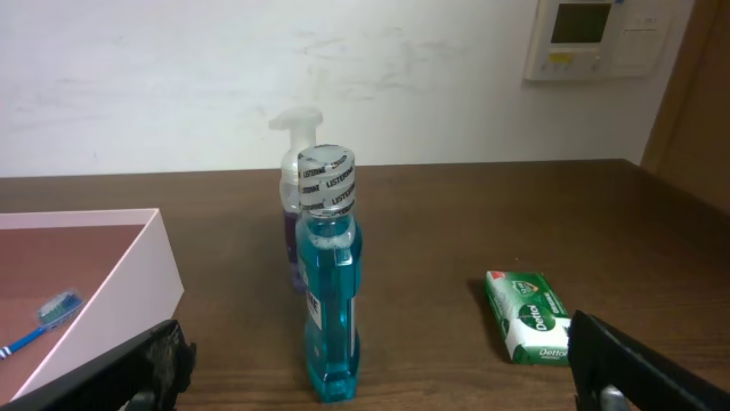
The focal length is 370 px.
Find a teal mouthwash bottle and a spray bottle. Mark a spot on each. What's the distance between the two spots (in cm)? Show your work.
Teal mouthwash bottle: pixel (327, 228), depth ~ 20.4 cm
Spray bottle: pixel (300, 120), depth ~ 58.6 cm
Offset in the image plane ~ 16.5 cm
Depth offset = 58.6 - 20.4 = 38.2 cm
Distance = sqrt(offset in the image plane**2 + depth offset**2) = sqrt(16.5**2 + 38.2**2) = 41.6 cm
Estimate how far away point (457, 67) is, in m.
0.582
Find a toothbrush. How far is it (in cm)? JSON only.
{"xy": [59, 309], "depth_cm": 31.6}
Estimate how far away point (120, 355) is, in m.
0.073
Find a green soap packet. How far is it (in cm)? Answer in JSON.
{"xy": [533, 319], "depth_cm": 28.9}
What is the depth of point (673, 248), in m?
0.435
